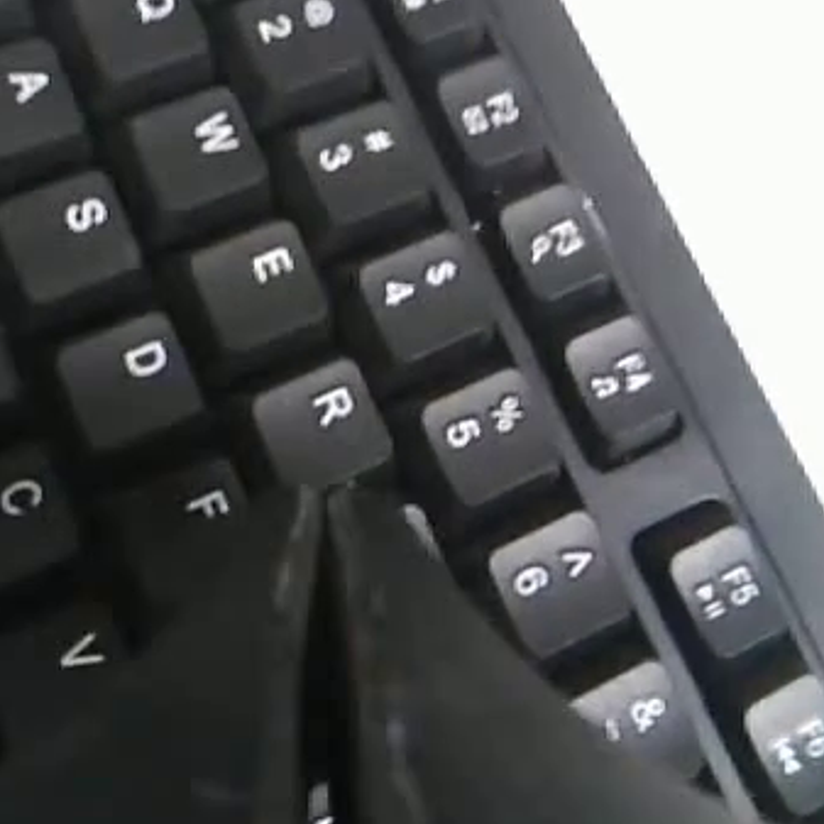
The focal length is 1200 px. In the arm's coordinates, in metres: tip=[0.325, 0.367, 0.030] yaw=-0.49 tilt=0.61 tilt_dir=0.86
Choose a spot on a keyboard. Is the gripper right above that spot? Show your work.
Keyboard: pixel (55, 162)
Going straight down, the gripper lands at: (289, 629)
Offset right in the image: about -0.030 m
Offset up in the image: about 0.056 m
Image right, in the arm's axes = (cos(yaw), sin(yaw)) = (cos(-0.49), sin(-0.49)) = (0.882, -0.471)
Image up, in the arm's axes = (-sin(yaw), cos(yaw)) = (0.471, 0.882)
Move = offset right * image right + offset up * image up = -0.030 * (0.882, -0.471) + 0.056 * (0.471, 0.882) = (0.000, 0.064) m
Goal = tip + move = (0.325, 0.367) + (0.000, 0.064) = (0.325, 0.431) m
Length of the move = sqrt(0.000^2 + 0.064^2) = 0.064 m
Lined up (within 0.02 m)? 0.064 >= 0.02, so no
